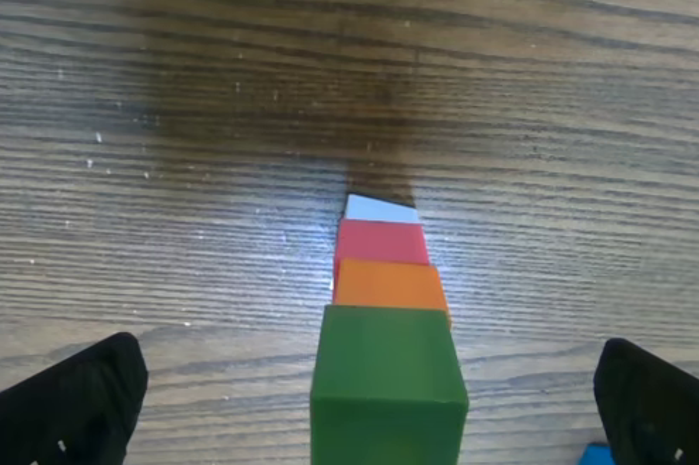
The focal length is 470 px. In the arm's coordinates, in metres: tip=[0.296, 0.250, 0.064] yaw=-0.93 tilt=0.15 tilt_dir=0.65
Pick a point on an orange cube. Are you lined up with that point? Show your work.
Orange cube: pixel (377, 284)
Spot straight below the gripper: (368, 361)
Error right in the picture ~ 0.001 m
Error up in the picture ~ 0.012 m
Picture right, in the arm's axes = (cos(yaw), sin(yaw)) = (cos(-0.93), sin(-0.93)) = (0.598, -0.802)
Picture up, in the arm's axes = (-sin(yaw), cos(yaw)) = (0.802, 0.598)
Move = error right * picture right + error up * picture up = 0.001 * (0.598, -0.802) + 0.012 * (0.802, 0.598) = (0.010, 0.006) m
Target = tip + move = (0.296, 0.250) + (0.010, 0.006) = (0.306, 0.256) m
Distance to move = sqrt(0.010**2 + 0.006**2) = 0.012 m
Lined up (within 0.02 m)? 0.012 < 0.02, so yes
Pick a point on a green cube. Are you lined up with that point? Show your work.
Green cube: pixel (389, 403)
Spot straight below the gripper: (368, 361)
Error right in the picture ~ 0.004 m
Error up in the picture ~ 0.008 m (measured in the arm's xy plane; from this camera angle, the point appears below the landing spot)
Picture right, in the arm's axes = (cos(yaw), sin(yaw)) = (cos(-0.93), sin(-0.93)) = (0.598, -0.802)
Picture up, in the arm's axes = (-sin(yaw), cos(yaw)) = (0.802, 0.598)
Move = error right * picture right + error up * picture up = 0.004 * (0.598, -0.802) + 0.008 * (0.802, 0.598) = (0.009, 0.002) m
Target = tip + move = (0.296, 0.250) + (0.009, 0.002) = (0.305, 0.252) m
Distance to move = sqrt(0.009**2 + 0.002**2) = 0.009 m
Lined up (within 0.02 m)? 0.009 < 0.02, so yes
